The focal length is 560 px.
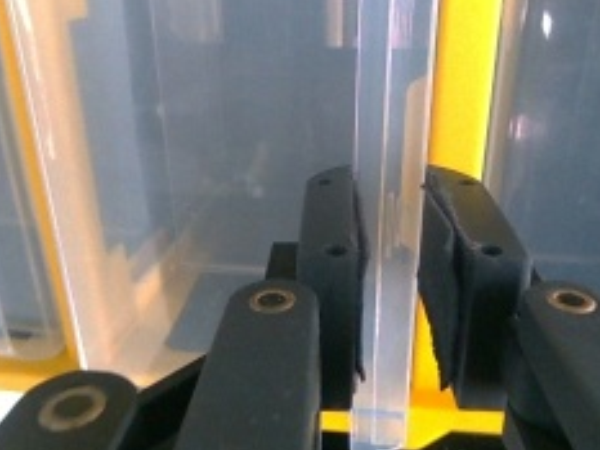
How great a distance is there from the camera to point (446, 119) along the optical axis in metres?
0.115

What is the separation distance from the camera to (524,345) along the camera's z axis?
0.069 metres

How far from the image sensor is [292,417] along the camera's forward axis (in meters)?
0.055

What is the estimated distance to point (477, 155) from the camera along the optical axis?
111 millimetres

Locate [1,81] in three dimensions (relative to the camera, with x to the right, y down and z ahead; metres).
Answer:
(-0.067, -0.033, 0.131)

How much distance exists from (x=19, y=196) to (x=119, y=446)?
10.4cm

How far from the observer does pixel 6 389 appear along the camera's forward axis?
6.49 inches

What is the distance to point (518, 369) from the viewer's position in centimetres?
7.4

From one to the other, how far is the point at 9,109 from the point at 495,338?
4.64 inches

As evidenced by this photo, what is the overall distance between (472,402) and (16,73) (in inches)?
4.60

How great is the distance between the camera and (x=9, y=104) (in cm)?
13.3

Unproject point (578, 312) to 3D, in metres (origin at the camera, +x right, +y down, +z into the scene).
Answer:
(0.035, 0.011, 0.068)

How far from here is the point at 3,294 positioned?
0.152 meters

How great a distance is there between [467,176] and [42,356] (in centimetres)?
12.5

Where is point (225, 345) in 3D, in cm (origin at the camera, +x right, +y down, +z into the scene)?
(-0.8, 1.4, 6.6)

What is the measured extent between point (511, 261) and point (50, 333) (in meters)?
0.128

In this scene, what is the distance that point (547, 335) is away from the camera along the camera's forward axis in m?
0.065

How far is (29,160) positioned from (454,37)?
0.102 metres
